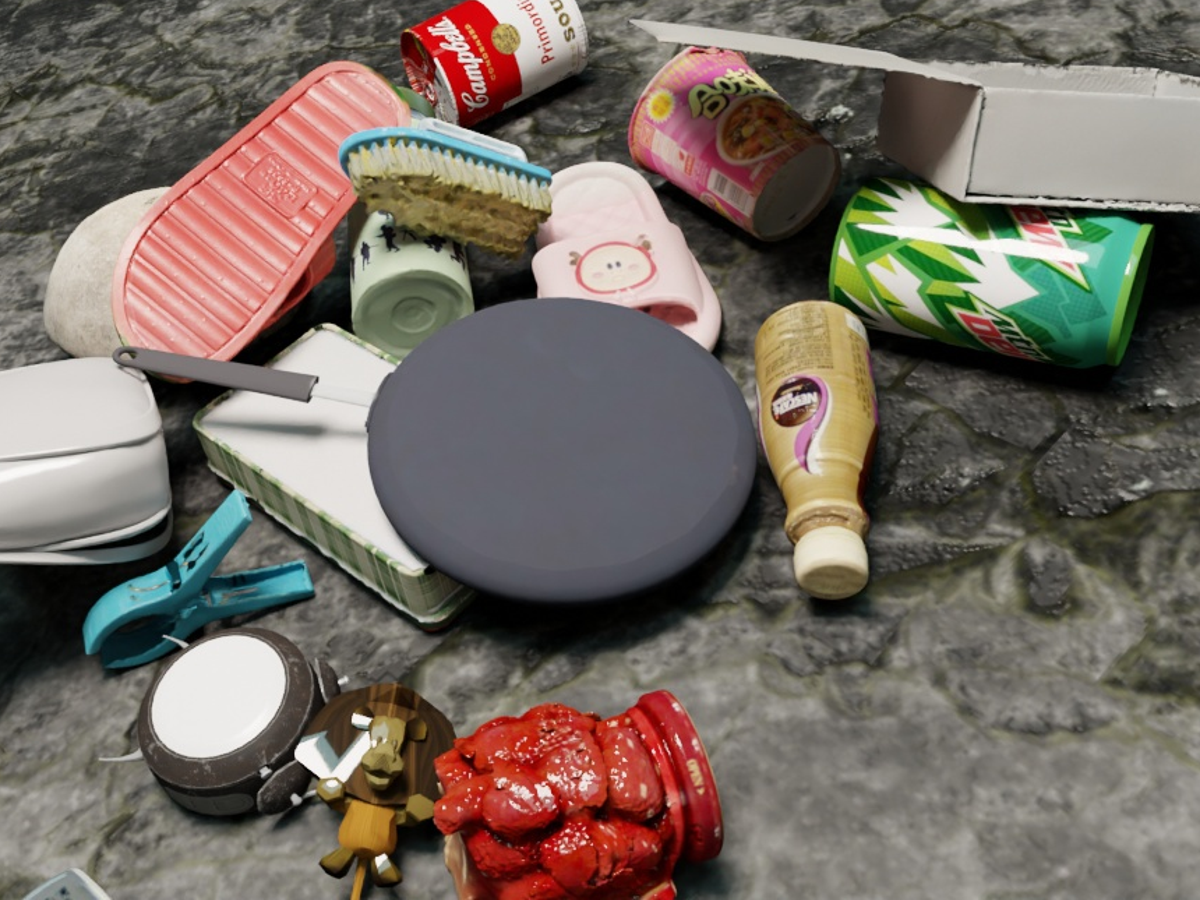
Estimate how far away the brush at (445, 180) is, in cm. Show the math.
Edges: (340, 145), (549, 217)
Real size across the line of sight ≈ 13.4 cm
Size in the image = √((549 − 340)² + (217 − 145)²) = 221 px
Focal length ≈ 1280 px
Depth = focal length × real size ÷ size in the image = 1280 × 13.4 ÷ 221 = 77.6 cm
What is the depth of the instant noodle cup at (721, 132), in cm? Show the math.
Edges: (647, 83), (830, 197)
Real size across the line of sight ≈ 13.7 cm
Size in the image = √((830 − 647)² + (197 − 83)²) = 216 px
Depth = focal length × real size ÷ size in the image = 1280 × 13.7 ÷ 216 = 81.2 cm
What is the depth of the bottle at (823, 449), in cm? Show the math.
Edges: (810, 301), (830, 600)
Real size across the line of sight ≈ 15.0 cm
Size in the image = √((830 − 810)² + (600 − 301)²) = 300 px
Depth = focal length × real size ÷ size in the image = 1280 × 15.0 ÷ 300 = 64.0 cm
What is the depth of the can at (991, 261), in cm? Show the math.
Edges: (832, 247), (1141, 298)
Real size across the line of sight ≈ 16.7 cm
Size in the image = √((1141 − 832)² + (298 − 247)²) = 313 px
Depth = focal length × real size ÷ size in the image = 1280 × 16.7 ÷ 313 = 68.3 cm
